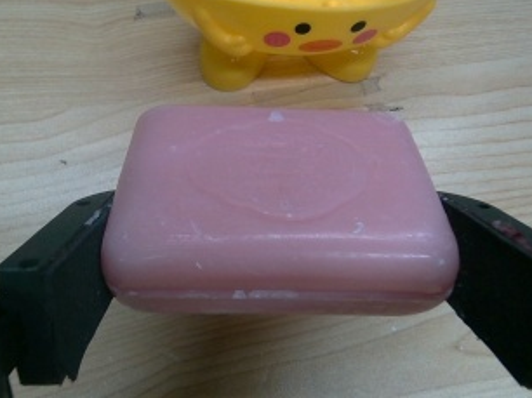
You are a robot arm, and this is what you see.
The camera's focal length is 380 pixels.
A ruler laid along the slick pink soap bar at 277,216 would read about 2.7 in.
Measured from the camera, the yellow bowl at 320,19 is 5.1 in away.
